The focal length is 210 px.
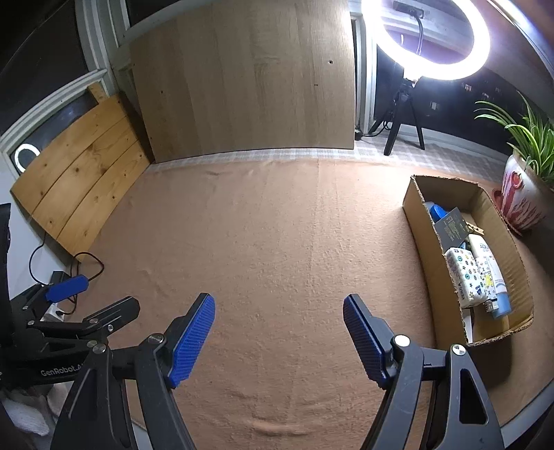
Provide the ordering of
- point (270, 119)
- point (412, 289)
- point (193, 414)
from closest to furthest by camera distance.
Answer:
point (193, 414) → point (412, 289) → point (270, 119)

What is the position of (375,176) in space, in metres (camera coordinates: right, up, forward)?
(0.193, 0.126, 0.379)

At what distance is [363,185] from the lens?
366 millimetres

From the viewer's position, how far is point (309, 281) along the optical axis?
269 millimetres

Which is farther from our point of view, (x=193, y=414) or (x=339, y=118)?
(x=339, y=118)

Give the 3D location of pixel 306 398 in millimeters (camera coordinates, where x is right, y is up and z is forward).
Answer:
(30, -170, 181)

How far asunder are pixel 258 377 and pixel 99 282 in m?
0.353

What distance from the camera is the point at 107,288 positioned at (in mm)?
297

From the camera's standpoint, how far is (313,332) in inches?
8.99

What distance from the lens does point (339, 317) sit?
0.770 ft

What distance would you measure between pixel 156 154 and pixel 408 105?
0.690 m

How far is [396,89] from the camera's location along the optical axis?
13.98 inches

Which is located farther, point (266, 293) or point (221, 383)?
point (266, 293)

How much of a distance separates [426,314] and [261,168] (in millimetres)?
402

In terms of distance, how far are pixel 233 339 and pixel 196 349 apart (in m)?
0.166

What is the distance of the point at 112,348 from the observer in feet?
0.746

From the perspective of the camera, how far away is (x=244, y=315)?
0.824 ft

